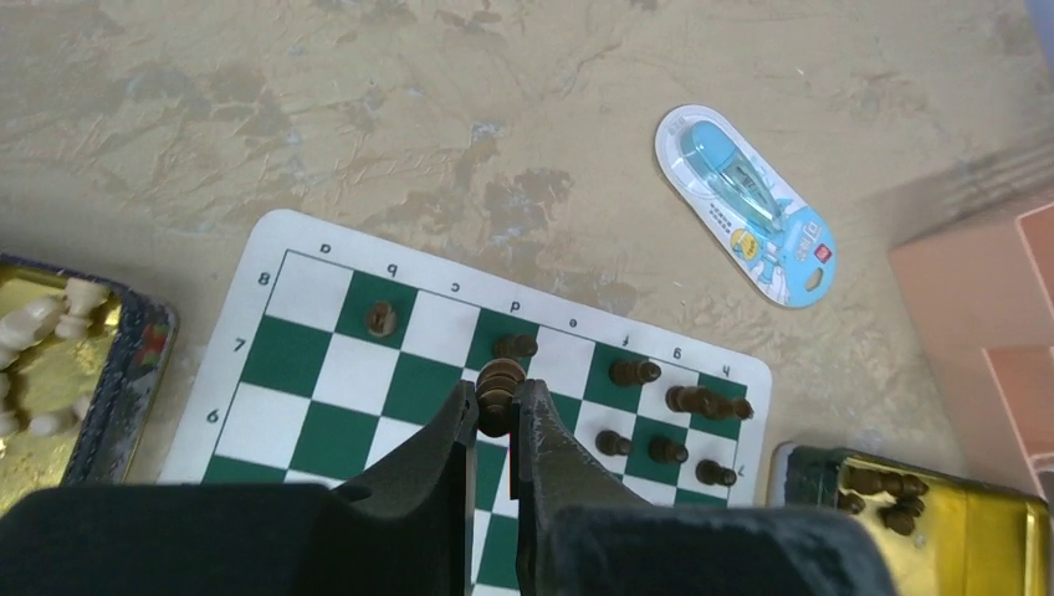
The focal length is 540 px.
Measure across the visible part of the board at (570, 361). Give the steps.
True span ≈ 33.8 cm
Edge pixels: (209, 345), (769, 370)
Apparent span = sqrt((769 - 209)^2 + (370 - 345)^2) = 561 px
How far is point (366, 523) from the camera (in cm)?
4.1
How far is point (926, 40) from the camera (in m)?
0.45
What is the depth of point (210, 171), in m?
0.28
